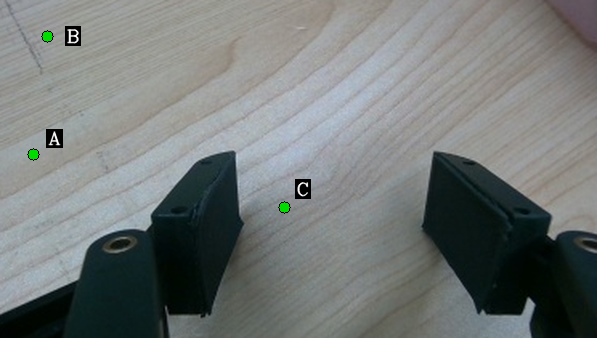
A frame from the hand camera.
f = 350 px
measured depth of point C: 11.0 cm
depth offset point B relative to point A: 2.9 cm
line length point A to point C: 9.0 cm
